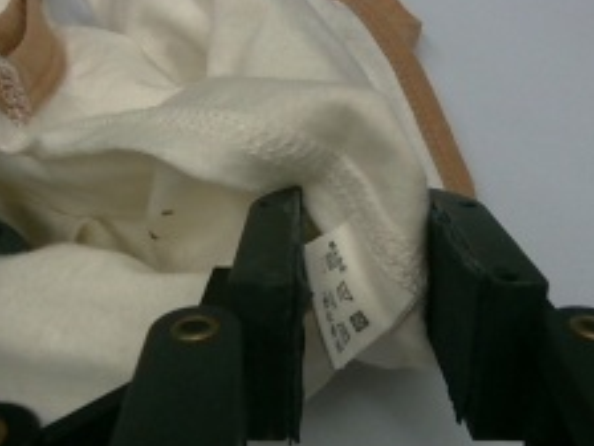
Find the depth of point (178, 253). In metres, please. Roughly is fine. 0.13
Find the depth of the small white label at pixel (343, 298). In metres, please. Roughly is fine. 0.09
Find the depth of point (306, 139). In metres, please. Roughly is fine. 0.10
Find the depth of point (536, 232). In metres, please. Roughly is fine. 0.16
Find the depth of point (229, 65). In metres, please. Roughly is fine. 0.14
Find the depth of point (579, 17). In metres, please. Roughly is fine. 0.19
